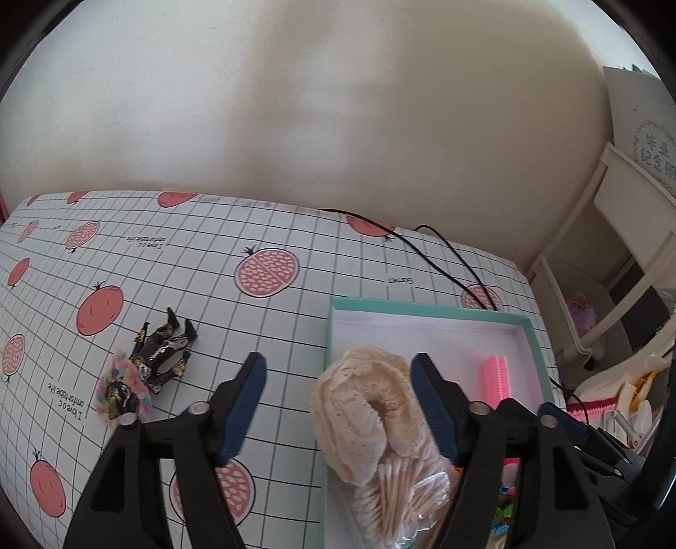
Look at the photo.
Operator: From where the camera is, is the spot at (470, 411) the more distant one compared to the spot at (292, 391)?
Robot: no
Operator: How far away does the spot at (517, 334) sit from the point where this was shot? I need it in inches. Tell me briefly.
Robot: Its depth is about 10 in.
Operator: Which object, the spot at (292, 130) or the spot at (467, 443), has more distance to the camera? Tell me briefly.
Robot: Farther: the spot at (292, 130)
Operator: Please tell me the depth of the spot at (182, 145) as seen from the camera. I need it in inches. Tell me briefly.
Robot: Approximately 13 in.
